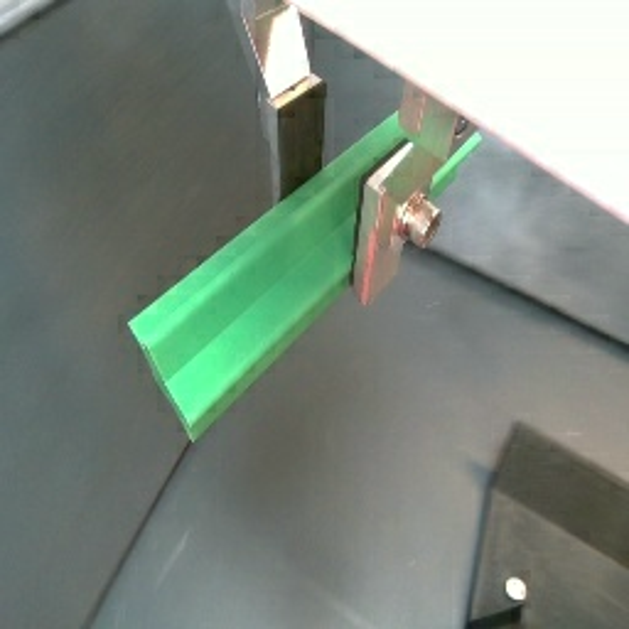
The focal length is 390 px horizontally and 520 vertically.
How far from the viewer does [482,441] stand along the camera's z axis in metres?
0.297

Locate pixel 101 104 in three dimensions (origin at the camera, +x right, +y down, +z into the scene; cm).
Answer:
(-13.4, -10.4, 24.9)

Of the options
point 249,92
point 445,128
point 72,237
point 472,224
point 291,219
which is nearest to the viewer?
point 445,128

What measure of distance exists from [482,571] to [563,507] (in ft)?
0.221

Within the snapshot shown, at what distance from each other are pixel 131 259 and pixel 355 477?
19.5cm

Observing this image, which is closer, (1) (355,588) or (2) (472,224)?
(1) (355,588)

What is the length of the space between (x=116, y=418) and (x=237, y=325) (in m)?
0.161

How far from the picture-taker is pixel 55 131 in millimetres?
230

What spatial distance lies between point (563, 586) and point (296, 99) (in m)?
0.279

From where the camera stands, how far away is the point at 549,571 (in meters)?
0.252

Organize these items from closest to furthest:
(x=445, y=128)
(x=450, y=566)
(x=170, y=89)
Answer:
(x=445, y=128), (x=450, y=566), (x=170, y=89)

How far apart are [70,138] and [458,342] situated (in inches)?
12.33

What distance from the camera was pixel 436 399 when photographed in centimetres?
31.2

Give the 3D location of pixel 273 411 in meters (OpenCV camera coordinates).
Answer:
(-0.026, 0.055, 0.301)

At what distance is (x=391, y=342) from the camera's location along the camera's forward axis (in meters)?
0.334

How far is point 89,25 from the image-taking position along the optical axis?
0.809 feet

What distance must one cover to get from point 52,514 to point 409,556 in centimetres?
22.2

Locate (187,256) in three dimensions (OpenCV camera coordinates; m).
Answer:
(-0.089, -0.034, 0.287)

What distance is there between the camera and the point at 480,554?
0.840 feet

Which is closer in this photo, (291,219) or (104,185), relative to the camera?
(291,219)

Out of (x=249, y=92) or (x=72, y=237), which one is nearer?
(x=72, y=237)

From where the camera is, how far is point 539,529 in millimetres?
263

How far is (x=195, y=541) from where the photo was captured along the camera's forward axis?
0.258 meters
